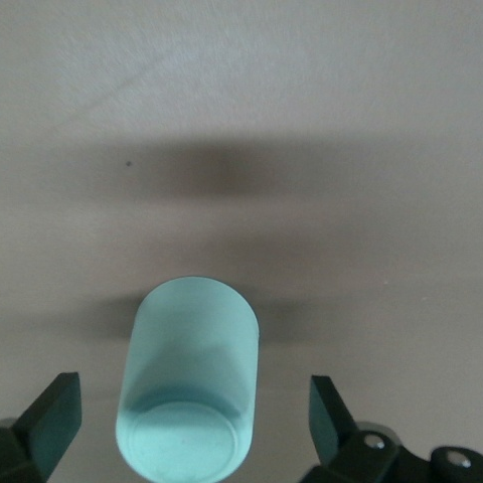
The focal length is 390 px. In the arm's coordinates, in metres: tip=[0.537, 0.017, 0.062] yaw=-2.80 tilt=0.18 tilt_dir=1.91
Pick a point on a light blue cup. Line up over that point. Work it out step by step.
Light blue cup: at (187, 397)
Where the gripper would land: (199, 384)
Offset right in the image ≈ -0.003 m
Offset up in the image ≈ 0.009 m (measured in the arm's xy plane; from this camera angle, the point appears below the landing spot)
Image right, in the arm's axes = (cos(yaw), sin(yaw)) = (cos(-2.80), sin(-2.80)) = (-0.942, -0.335)
Image up, in the arm's axes = (-sin(yaw), cos(yaw)) = (0.335, -0.942)
Move = offset right × image right + offset up × image up = -0.003 × (-0.942, -0.335) + 0.009 × (0.335, -0.942) = (0.006, -0.007) m
Target = tip + move = (0.537, 0.017) + (0.006, -0.007) = (0.543, 0.010) m
Length of the move = √(0.006² + (-0.007)²) = 0.009 m
Lined up already (within 0.02 m)? 0.009 < 0.02, so yes
